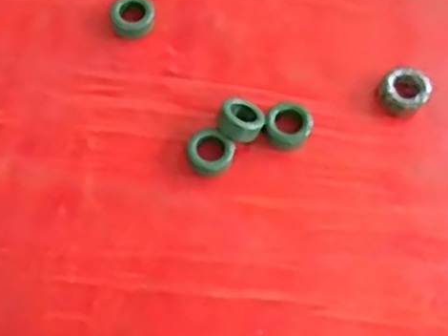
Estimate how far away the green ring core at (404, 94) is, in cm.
46.2
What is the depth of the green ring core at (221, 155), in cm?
45.0
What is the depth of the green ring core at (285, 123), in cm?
45.4
